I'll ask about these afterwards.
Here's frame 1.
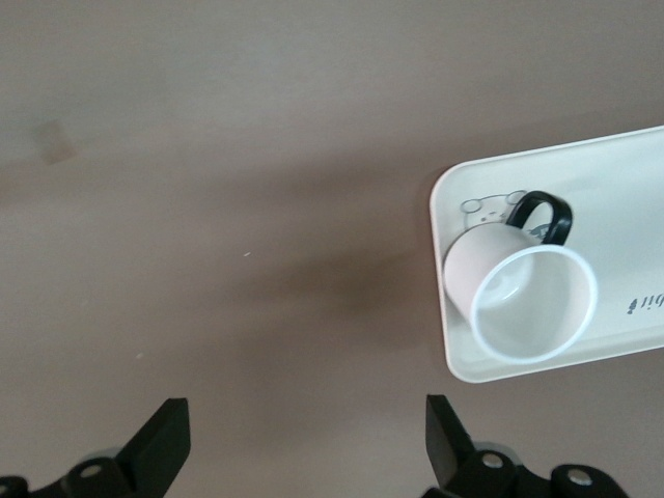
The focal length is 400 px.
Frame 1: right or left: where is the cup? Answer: Right
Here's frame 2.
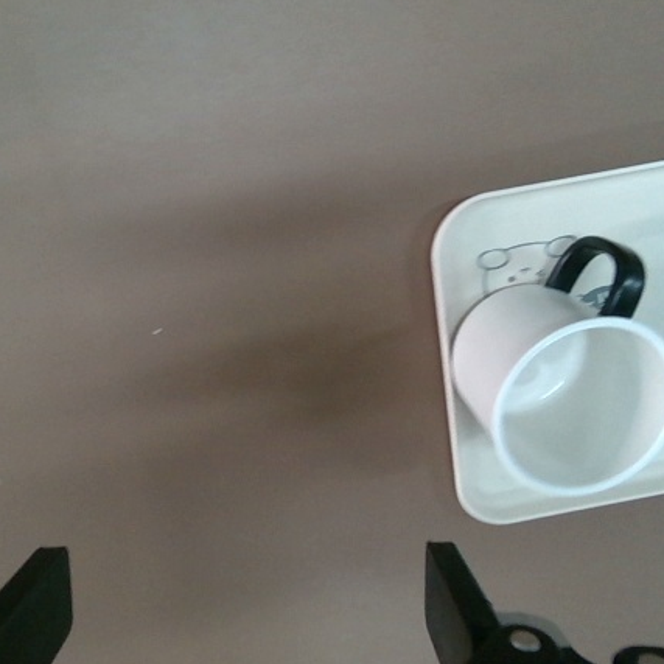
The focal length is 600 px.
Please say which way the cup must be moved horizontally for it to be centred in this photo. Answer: Left
